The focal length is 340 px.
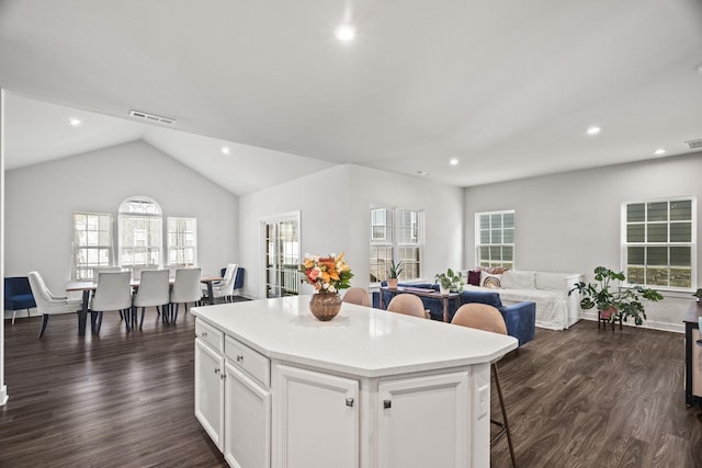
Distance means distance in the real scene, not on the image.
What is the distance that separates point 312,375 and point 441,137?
12.1 ft

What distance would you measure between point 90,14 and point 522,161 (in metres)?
5.63

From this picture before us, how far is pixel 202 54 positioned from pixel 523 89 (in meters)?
2.66

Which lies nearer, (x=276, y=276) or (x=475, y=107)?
(x=475, y=107)

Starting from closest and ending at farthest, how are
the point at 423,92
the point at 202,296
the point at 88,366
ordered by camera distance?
the point at 423,92
the point at 88,366
the point at 202,296

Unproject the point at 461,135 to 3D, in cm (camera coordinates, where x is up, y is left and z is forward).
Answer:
(124, -138, 430)

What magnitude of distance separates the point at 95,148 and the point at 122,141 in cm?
52

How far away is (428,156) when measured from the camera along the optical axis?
525cm

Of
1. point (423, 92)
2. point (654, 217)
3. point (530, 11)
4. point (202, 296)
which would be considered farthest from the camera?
point (202, 296)

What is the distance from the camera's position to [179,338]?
4.95m

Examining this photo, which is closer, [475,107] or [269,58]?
[269,58]

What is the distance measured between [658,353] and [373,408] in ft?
15.3

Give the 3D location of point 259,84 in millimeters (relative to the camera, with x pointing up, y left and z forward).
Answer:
(1268, 779, 2912)

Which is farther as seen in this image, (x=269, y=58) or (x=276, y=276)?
(x=276, y=276)

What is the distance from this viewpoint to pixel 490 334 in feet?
6.24

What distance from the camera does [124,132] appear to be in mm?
6887

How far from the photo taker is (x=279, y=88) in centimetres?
298

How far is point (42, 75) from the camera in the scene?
105 inches

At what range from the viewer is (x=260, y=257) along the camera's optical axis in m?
8.34

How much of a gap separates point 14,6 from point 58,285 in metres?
6.89

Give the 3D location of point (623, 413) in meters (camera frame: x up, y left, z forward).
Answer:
(-1.43, -2.16, 2.72)

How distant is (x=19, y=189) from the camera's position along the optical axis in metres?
6.61

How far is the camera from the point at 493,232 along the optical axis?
299 inches
